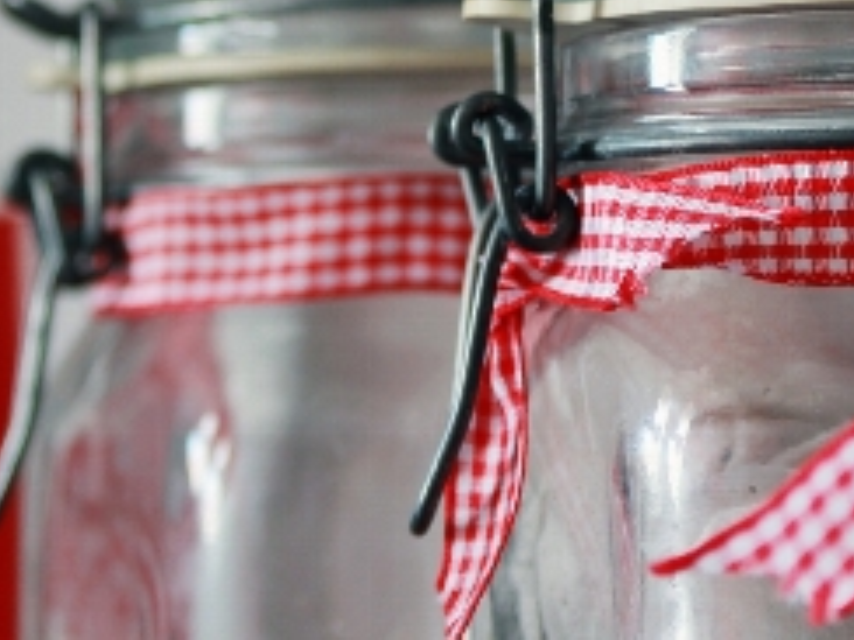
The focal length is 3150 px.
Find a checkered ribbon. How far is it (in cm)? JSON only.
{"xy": [288, 243], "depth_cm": 52.5}
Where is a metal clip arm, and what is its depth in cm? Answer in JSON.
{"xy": [40, 306], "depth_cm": 55.0}
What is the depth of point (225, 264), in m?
0.532
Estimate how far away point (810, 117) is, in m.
0.448
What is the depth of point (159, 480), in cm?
55.9
